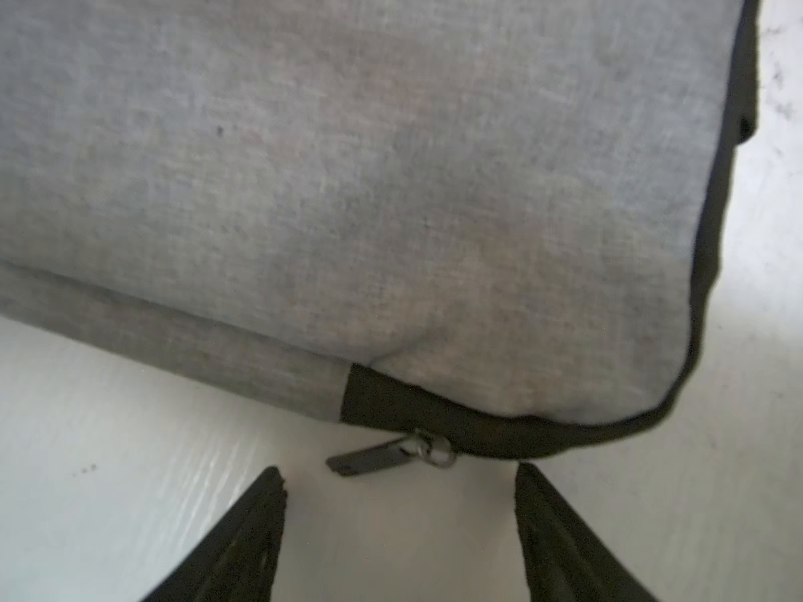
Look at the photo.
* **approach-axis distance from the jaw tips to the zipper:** 0.006m
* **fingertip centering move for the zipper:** 0.010m right, 0.010m up
